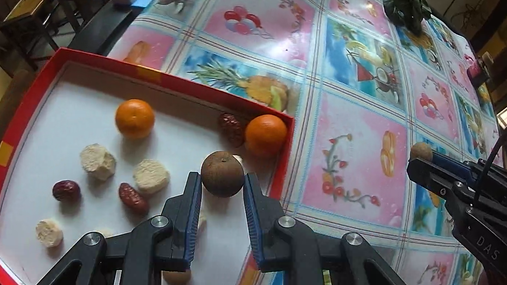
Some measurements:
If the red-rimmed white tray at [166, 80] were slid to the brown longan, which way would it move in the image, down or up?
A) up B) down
B) down

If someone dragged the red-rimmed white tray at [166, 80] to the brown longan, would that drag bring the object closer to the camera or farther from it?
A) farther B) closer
B) closer

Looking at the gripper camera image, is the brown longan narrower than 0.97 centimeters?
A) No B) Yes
A) No

